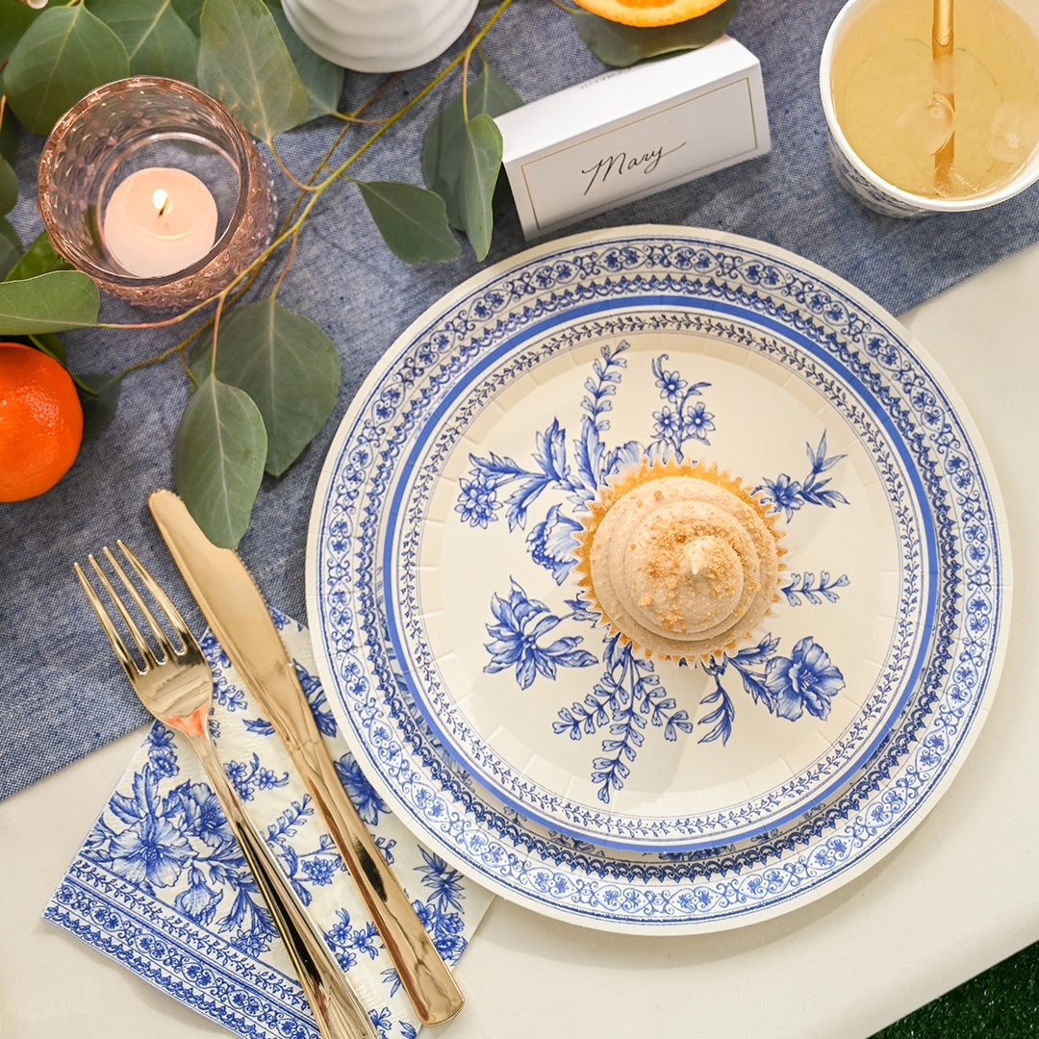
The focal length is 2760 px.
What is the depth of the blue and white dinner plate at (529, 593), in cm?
92.2
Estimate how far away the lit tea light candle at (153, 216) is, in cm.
91.8
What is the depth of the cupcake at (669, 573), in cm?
89.7
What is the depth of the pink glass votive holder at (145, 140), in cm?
91.0
